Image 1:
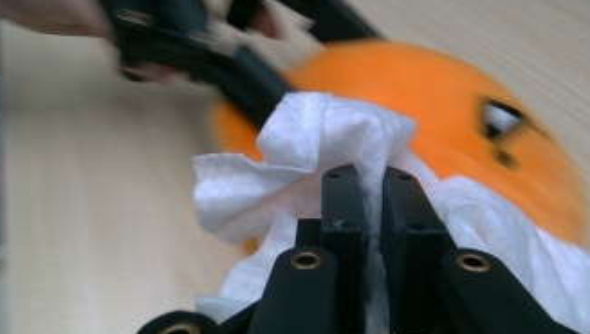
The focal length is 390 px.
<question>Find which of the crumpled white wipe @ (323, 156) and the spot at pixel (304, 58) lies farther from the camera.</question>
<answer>the spot at pixel (304, 58)</answer>
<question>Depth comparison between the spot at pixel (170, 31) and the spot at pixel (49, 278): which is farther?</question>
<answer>the spot at pixel (49, 278)</answer>
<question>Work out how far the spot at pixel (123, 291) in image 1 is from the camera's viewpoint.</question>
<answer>18.1 centimetres</answer>
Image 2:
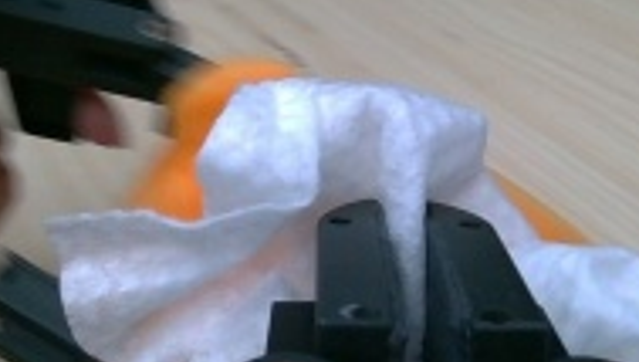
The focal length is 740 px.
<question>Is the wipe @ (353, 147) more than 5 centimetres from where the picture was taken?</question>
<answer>yep</answer>
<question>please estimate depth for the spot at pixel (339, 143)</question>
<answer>11.4 centimetres</answer>
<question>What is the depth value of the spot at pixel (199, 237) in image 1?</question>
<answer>20.0 centimetres</answer>
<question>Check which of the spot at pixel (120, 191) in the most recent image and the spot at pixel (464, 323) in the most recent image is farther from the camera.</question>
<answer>the spot at pixel (120, 191) in the most recent image</answer>
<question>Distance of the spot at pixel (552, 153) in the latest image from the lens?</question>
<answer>31.8 centimetres</answer>
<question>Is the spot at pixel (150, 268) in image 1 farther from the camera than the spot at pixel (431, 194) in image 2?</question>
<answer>yep</answer>
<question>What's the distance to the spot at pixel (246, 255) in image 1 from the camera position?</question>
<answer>19.2 centimetres</answer>
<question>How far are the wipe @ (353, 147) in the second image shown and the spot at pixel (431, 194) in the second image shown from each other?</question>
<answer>1.6 centimetres</answer>
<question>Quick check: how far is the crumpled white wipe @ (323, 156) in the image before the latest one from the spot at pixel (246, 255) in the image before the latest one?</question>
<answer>10.3 centimetres</answer>
